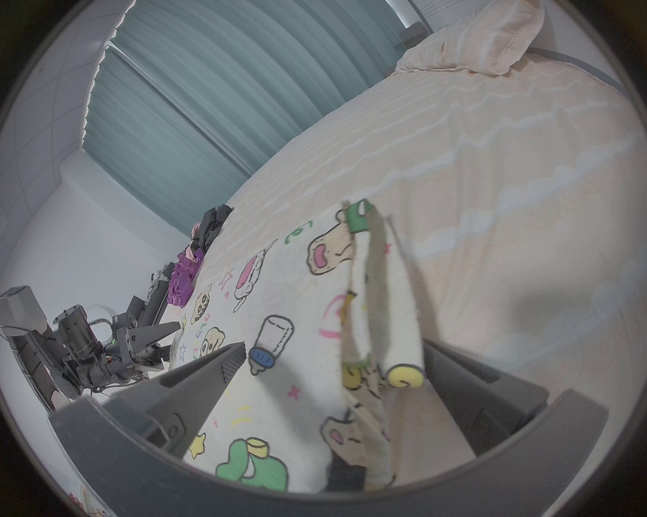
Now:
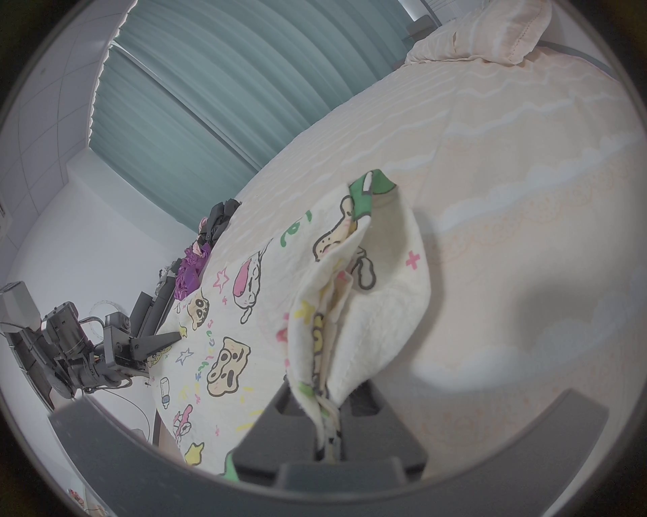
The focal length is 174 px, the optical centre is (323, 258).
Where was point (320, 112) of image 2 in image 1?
[312, 118]
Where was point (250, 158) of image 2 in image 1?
[242, 162]
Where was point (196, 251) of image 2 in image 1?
[189, 257]
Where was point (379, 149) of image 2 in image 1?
[360, 166]
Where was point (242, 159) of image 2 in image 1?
[234, 163]
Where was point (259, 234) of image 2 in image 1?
[251, 243]
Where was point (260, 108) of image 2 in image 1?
[253, 113]
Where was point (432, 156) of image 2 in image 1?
[405, 176]
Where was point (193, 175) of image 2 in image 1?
[186, 179]
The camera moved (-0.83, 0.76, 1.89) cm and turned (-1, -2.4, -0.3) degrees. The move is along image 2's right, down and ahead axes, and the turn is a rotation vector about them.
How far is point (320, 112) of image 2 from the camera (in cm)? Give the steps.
Same point in image 1: (312, 118)
Lens distortion: too large to triangulate
Estimated depth ≈ 108.4 cm
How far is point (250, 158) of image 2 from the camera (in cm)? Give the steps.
Same point in image 1: (242, 162)
Lens distortion: too large to triangulate
Estimated depth ≈ 139.4 cm
